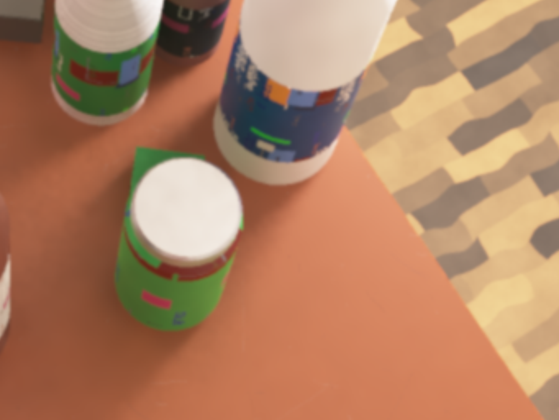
From the viewpoint of this photo, the bottle at <307, 33> is 106.5 cm away.
Between the point at <258, 155> and the point at <312, 0>, the more distant from the lens is the point at <258, 155>.
The picture puts the point at <266, 100> at a depth of 116.3 cm.
Seen from the camera, the point at <141, 15> lies at a depth of 115.1 cm.
The point at <300, 112> lies at roughly 116.4 cm from the camera.
Seen from the camera, the point at <246, 155> lies at a depth of 124.7 cm.
Relative to the camera, the point at <223, 27> sits at a depth of 128.1 cm.
